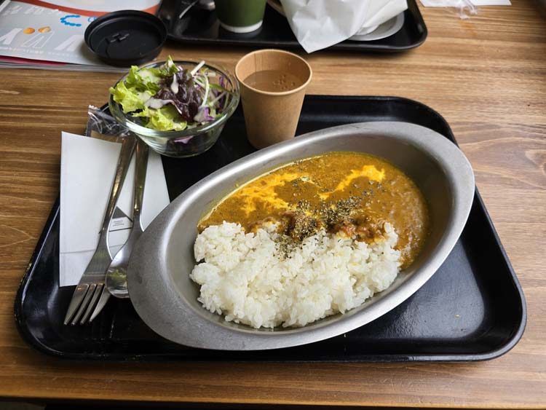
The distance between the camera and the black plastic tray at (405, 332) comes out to 440mm.
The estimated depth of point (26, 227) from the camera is 497mm.
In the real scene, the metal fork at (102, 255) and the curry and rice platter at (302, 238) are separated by 164mm, point to point.
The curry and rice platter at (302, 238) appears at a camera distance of 477mm.
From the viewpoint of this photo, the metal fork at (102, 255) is 465mm away.
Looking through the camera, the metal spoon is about 483mm away.
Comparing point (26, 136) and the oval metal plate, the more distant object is point (26, 136).
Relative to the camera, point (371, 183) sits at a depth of 528mm.
